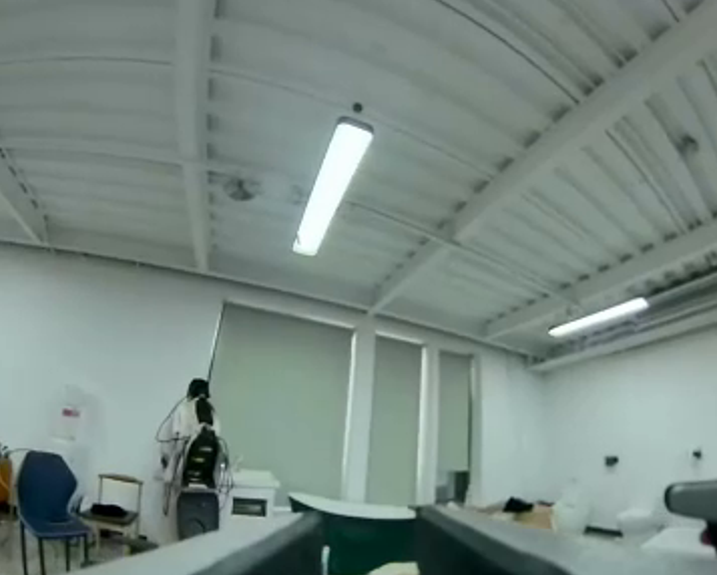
Which one is less deep in the scene, the spot at [577, 358] or the spot at [487, 246]?
Options: the spot at [487, 246] | the spot at [577, 358]
Answer: the spot at [487, 246]
Please tell me the depth of the spot at [179, 242] as seen from the camera.
Options: 9.8 ft | 3.7 ft | 6.0 ft
Answer: 9.8 ft
In terms of distance from the camera, by what margin does the spot at [595, 389] exceed the spot at [601, 280]?
Options: 5.9 ft | 3.0 ft
Answer: 3.0 ft
What is the Euclidean distance between the spot at [487, 246] and the spot at [179, 242]?
Options: 10.0 ft | 15.3 ft
Answer: 10.0 ft
Tell me the distance from the camera to the spot at [95, 302].
Options: 18.4 ft | 4.0 ft | 8.6 ft
Answer: 8.6 ft
Where along the depth axis is the spot at [609, 234], counting from the camera?
Options: 7.7 ft | 1.9 ft | 3.8 ft
Answer: 7.7 ft
